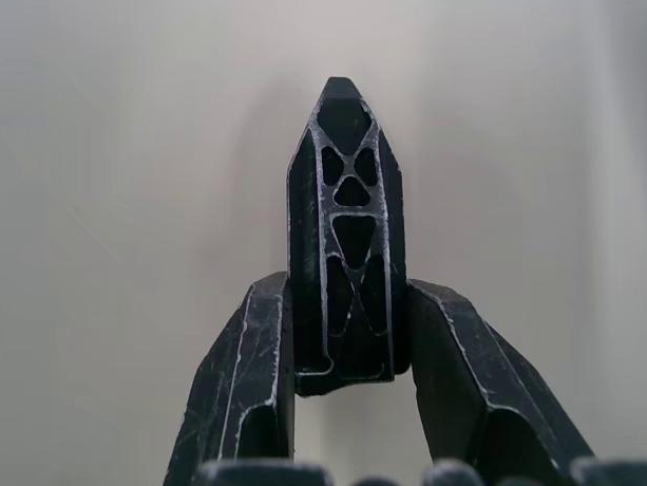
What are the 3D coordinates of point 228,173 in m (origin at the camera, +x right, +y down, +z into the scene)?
(-0.028, -0.020, 0.123)

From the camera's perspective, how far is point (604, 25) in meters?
0.13

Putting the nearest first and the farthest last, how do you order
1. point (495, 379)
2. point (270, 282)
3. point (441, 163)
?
point (495, 379) → point (270, 282) → point (441, 163)

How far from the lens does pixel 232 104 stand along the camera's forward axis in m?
0.13

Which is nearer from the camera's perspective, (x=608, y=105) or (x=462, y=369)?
(x=462, y=369)

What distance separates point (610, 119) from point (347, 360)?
0.11m

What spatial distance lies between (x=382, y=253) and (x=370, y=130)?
27mm

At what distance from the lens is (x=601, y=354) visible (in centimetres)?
11.3

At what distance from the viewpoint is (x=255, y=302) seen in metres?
0.07

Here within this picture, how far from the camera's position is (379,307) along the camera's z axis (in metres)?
0.08

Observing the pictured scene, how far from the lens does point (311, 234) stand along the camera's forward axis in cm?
8.5

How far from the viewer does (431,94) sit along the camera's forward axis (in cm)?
12.8

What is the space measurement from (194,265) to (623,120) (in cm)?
13.6

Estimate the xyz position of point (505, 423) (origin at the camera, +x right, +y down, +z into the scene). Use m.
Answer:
(0.026, 0.026, 0.059)

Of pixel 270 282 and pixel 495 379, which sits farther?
pixel 270 282

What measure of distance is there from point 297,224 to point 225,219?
38 millimetres

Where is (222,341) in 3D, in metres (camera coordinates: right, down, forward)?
(-0.016, 0.016, 0.068)

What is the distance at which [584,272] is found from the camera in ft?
0.39

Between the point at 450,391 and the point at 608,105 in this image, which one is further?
the point at 608,105

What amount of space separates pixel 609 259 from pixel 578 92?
0.05 m

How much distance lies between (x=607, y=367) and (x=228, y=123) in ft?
0.42

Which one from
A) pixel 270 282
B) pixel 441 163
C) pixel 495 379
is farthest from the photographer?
pixel 441 163

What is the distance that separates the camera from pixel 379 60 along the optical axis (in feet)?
0.43
